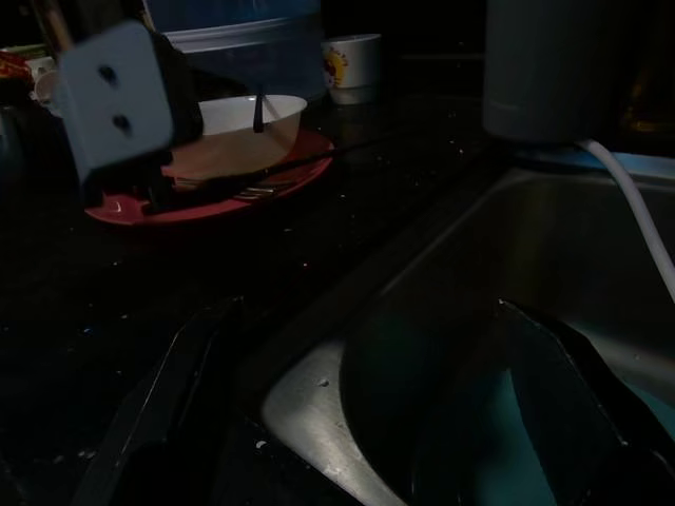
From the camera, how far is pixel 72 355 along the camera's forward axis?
20.2cm

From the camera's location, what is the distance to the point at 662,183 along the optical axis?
14.61 inches

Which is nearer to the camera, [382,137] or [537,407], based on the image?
[537,407]

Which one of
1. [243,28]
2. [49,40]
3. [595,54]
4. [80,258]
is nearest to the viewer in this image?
[80,258]

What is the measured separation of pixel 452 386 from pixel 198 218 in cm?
28.2

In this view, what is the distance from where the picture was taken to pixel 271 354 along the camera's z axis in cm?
22.5

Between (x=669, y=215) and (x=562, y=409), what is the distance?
390mm

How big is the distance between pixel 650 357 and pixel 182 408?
1.636ft

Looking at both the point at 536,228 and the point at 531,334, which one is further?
the point at 536,228

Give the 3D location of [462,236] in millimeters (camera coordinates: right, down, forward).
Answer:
(108, -8, 366)

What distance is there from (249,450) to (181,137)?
13.5 cm

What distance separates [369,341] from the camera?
0.274 metres

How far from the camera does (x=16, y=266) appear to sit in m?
0.287

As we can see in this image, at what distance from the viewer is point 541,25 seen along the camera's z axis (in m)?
0.346

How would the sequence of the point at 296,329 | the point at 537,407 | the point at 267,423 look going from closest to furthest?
1. the point at 537,407
2. the point at 267,423
3. the point at 296,329

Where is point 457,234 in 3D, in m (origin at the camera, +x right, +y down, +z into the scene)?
(0.101, -0.010, 0.358)

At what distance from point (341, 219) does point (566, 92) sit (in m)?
0.236

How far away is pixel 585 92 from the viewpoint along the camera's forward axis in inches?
14.42

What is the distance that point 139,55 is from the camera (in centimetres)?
17.8

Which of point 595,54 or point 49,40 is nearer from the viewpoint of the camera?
point 595,54

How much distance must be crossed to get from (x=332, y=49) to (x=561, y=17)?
318 millimetres

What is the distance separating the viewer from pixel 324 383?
22.8cm

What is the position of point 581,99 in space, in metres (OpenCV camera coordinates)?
(0.215, -0.129, 0.370)
